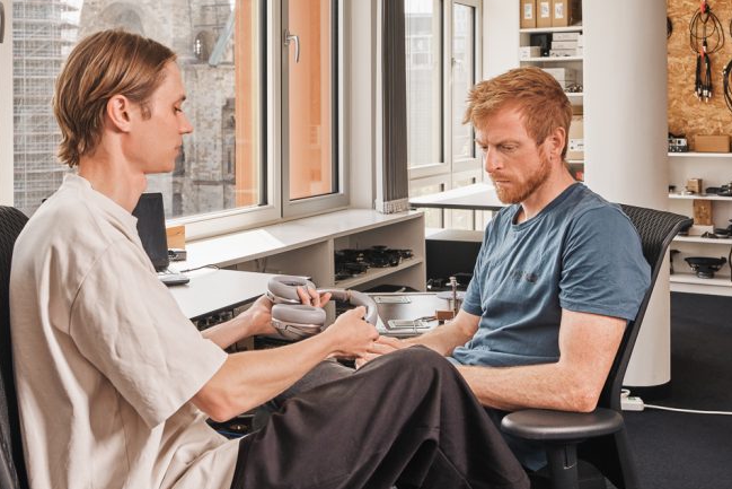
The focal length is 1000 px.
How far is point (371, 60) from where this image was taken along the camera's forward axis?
5.54 m

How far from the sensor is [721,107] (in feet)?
23.9

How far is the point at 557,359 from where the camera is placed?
2.14 metres

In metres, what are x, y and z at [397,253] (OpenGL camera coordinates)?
(0.16, -0.05, -5.27)

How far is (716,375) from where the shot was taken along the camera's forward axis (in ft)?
16.3

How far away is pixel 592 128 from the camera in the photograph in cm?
449

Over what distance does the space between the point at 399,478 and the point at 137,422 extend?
0.48 metres

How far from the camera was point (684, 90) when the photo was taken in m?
7.41

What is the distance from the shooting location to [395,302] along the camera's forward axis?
291 centimetres

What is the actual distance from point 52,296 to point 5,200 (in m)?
2.07

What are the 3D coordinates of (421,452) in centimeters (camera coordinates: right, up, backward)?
(9, -33, -162)

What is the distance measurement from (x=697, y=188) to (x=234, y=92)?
3762mm

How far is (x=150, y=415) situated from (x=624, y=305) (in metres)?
1.03

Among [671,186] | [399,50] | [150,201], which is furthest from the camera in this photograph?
[671,186]

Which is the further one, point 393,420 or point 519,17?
point 519,17

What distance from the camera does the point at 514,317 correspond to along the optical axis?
2241 millimetres

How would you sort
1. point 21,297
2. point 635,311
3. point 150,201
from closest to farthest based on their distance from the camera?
point 21,297 < point 635,311 < point 150,201

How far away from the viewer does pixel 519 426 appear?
1.77m

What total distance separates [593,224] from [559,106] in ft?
1.05

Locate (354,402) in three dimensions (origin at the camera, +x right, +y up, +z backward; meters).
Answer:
(-0.02, -0.24, -1.54)

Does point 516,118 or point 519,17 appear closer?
point 516,118

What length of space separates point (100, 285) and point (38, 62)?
2382 mm
